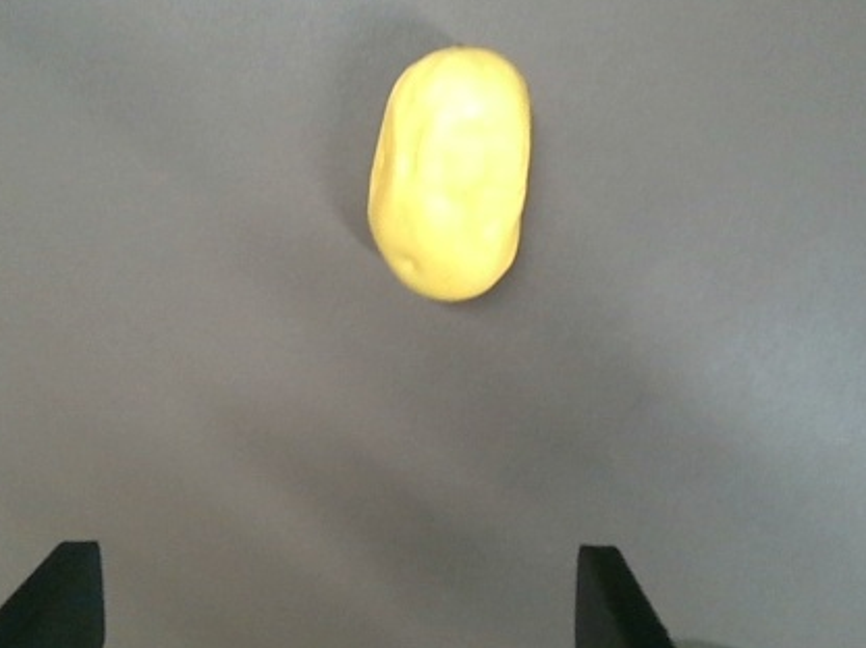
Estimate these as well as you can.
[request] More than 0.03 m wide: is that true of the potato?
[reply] yep
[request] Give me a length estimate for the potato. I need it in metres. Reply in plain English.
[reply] Somewhere around 0.086 m.
